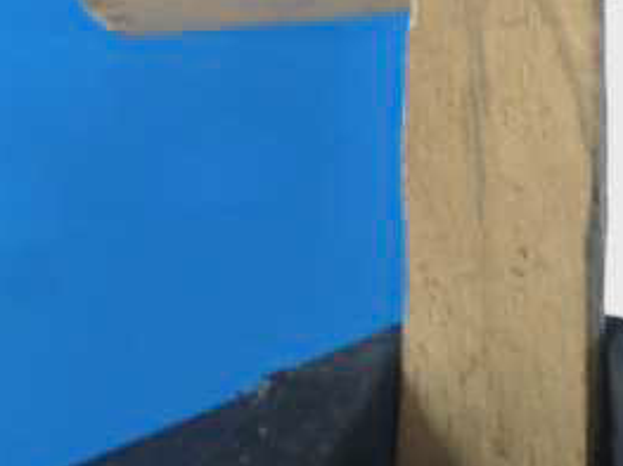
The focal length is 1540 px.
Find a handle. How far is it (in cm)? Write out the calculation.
Position in the image: (503, 285)
Edges: (403, 334), (595, 335)
Span in the image = sqrt((595 - 403)**2 + (335 - 334)**2) = 192 px
True span ~ 1.7 cm
Distance = focal length * true span / span in the image = 1540 * 1.7 / 192 = 13.6 cm
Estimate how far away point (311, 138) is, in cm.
36.5
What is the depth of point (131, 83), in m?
0.376
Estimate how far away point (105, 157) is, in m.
0.365
